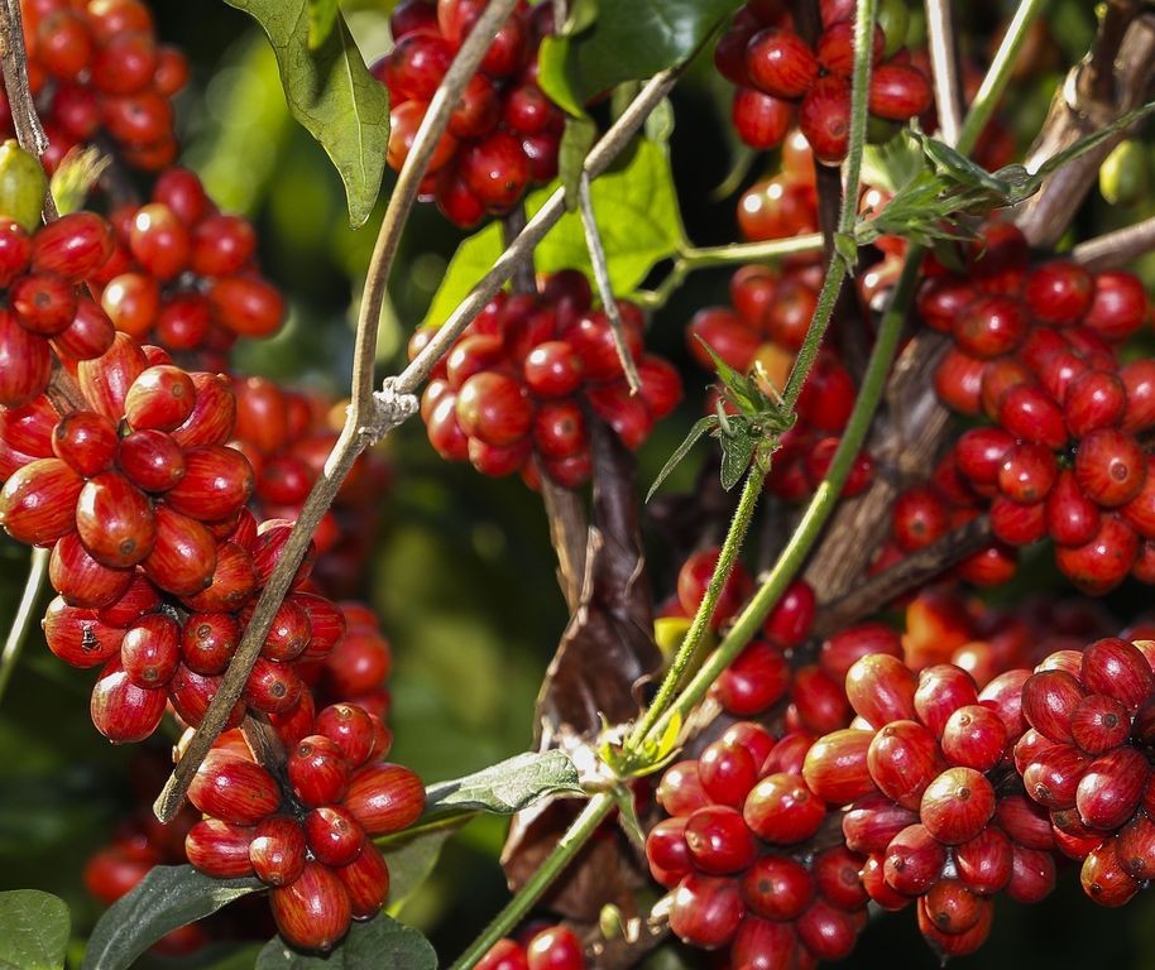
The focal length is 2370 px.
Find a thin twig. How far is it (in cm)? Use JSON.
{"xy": [533, 233], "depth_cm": 35.8}
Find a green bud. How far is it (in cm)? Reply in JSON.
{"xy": [1125, 174], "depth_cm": 46.4}
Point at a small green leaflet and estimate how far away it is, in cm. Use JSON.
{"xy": [565, 246], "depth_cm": 45.0}
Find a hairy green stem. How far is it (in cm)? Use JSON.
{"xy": [818, 503], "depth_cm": 38.7}
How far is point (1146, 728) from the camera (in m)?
0.344
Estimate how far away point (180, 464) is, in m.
0.334
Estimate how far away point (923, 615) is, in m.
0.465
